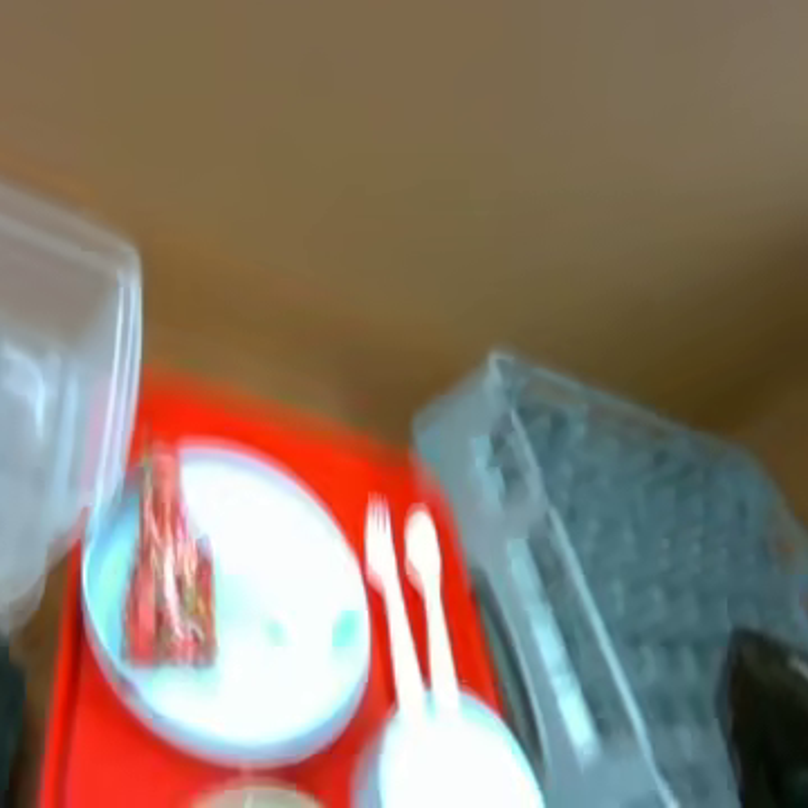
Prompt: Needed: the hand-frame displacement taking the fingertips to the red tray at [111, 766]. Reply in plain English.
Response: 4.8 in to the left, 9.1 in down and 6.3 in forward in the hand's frame.

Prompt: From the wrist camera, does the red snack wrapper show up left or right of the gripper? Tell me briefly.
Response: Left, no doubt.

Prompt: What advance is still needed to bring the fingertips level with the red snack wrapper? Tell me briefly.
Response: About 9.7 in.

